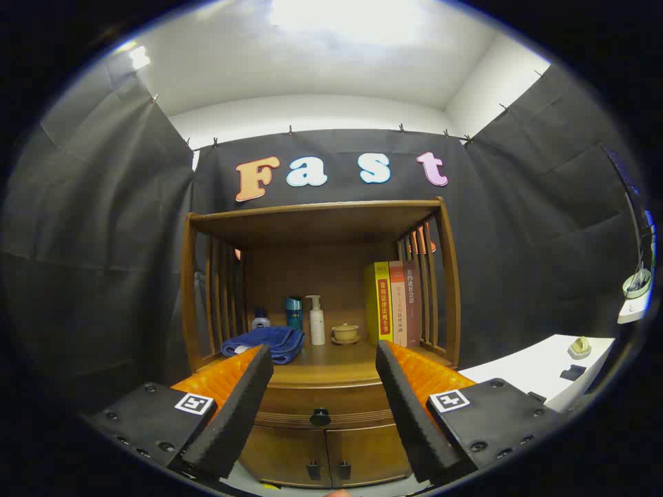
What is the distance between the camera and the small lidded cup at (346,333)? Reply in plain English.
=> Roughly 658 millimetres.
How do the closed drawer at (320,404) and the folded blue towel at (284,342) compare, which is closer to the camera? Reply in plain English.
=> The closed drawer.
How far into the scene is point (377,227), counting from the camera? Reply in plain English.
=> 642 millimetres from the camera.
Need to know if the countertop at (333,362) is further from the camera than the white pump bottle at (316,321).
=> no
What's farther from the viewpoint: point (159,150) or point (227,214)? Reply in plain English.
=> Point (159,150) is the more distant one.
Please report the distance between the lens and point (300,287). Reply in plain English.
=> It's 781 millimetres away.
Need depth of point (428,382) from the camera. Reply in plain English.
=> Approximately 80 millimetres.
